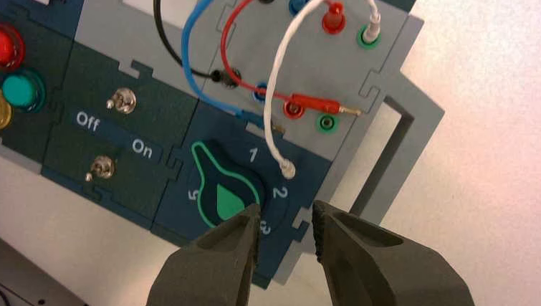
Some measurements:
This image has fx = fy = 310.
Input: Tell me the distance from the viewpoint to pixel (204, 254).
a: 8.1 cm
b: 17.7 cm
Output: a
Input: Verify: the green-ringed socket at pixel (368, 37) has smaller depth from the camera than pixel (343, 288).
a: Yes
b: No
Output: b
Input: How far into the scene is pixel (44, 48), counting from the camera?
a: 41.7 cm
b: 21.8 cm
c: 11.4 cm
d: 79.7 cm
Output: b
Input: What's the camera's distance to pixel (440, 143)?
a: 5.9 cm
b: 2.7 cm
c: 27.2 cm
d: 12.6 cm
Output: c
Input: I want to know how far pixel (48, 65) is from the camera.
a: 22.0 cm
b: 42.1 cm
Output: a
